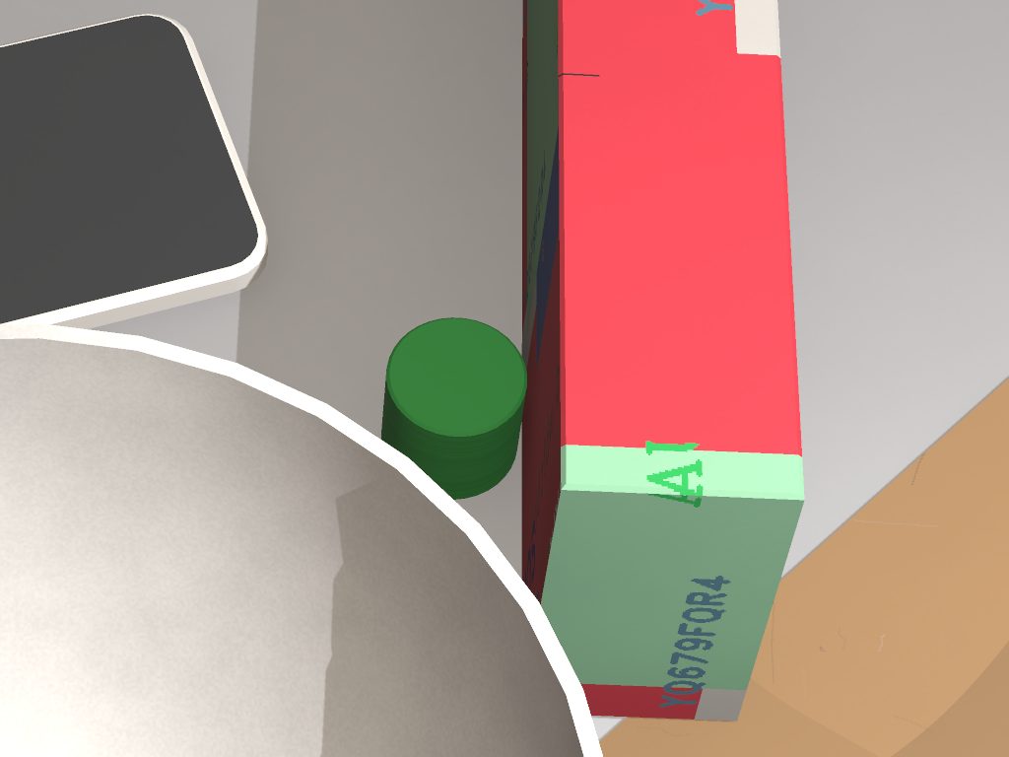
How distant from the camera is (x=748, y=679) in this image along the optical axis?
1.919 feet

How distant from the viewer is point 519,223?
660mm

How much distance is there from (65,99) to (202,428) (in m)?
0.132

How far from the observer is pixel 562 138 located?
566 mm

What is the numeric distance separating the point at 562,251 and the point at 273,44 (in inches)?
5.84

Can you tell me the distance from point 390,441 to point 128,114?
9.5cm

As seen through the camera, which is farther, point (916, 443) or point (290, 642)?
point (916, 443)

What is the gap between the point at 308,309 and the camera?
2.115 feet

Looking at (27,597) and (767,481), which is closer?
(767,481)

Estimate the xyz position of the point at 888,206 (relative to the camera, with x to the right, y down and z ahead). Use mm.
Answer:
(81, -36, 669)

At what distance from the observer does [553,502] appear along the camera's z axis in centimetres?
54.3

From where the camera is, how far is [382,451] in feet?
1.749

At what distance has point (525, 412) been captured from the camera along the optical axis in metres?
0.621

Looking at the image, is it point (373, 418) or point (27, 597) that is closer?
point (27, 597)

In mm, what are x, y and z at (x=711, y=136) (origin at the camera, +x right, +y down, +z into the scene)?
(37, -43, 569)

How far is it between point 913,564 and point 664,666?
6.7 cm

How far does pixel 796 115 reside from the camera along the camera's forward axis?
681 millimetres
